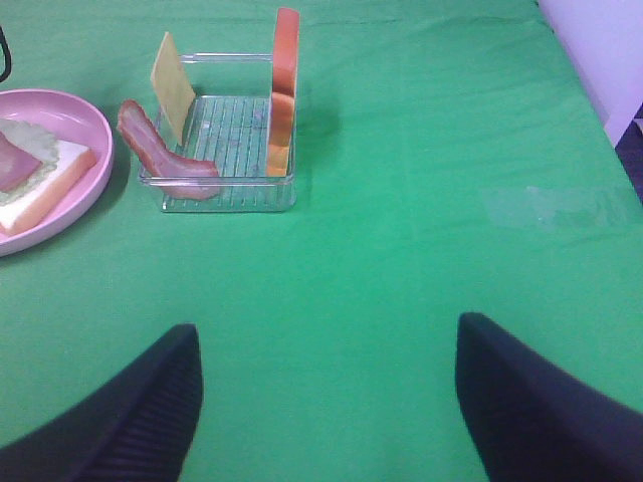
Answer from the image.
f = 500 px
> If the white bread slice at [21, 215] were moved slightly rightward in the frame, would it get farther from the bacon at [162, 163] in the image?
[a] no
[b] yes
[a] no
> If the picture were gradually cropped from its right side, which of the bacon at [162, 163] or the white bread slice at [21, 215] would survive longer?
[a] the bacon
[b] the white bread slice
[b] the white bread slice
